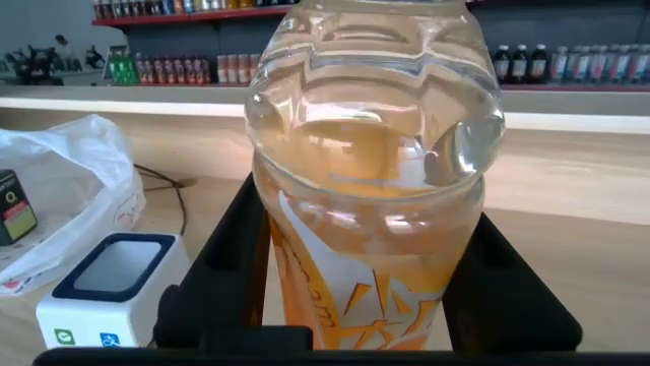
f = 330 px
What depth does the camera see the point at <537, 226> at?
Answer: about 18.5 inches
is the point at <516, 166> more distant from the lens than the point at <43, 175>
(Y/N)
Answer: N
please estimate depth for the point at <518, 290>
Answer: about 3.0 inches
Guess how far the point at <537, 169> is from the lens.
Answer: about 18.3 inches
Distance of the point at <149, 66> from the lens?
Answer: about 79.1 inches
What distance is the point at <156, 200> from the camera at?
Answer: about 24.0 inches
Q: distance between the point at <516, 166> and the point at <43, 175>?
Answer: about 30.2 inches
